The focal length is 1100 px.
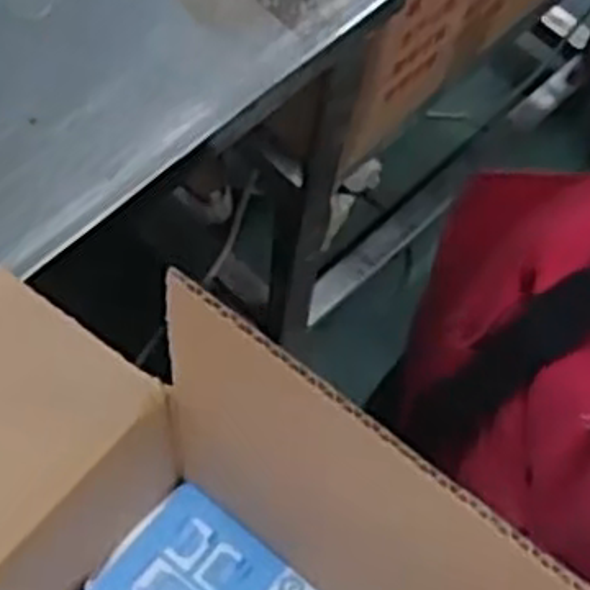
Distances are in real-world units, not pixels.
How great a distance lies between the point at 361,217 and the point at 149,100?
98.0 cm

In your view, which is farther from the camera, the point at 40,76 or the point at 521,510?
the point at 40,76

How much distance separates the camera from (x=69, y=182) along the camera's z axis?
62.6cm

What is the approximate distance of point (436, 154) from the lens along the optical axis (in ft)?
5.462

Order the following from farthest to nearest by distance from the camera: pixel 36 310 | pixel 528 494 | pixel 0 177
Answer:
pixel 0 177, pixel 36 310, pixel 528 494

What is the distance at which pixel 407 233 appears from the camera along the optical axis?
151.4 centimetres

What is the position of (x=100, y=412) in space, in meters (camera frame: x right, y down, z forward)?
(-0.092, 0.055, 0.518)

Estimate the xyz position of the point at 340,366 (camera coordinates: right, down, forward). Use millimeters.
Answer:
(57, 91, 1446)

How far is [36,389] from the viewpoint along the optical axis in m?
0.533

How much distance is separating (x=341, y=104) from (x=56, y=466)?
16.06 inches

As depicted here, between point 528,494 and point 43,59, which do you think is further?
point 43,59

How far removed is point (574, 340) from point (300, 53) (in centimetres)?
28.7

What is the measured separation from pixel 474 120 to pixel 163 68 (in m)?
1.052

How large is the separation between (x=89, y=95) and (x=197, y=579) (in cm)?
29.0

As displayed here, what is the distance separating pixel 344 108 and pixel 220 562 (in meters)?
0.358

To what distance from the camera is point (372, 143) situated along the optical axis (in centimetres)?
104.9

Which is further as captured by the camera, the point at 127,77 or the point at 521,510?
the point at 127,77

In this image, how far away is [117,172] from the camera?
2.070 feet

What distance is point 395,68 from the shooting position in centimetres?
92.0

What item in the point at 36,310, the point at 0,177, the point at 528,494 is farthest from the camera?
the point at 0,177

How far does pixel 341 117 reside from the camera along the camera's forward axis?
831 mm

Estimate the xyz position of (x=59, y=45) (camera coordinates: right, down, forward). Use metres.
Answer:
(-0.145, -0.155, 0.660)

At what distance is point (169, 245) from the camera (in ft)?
4.993
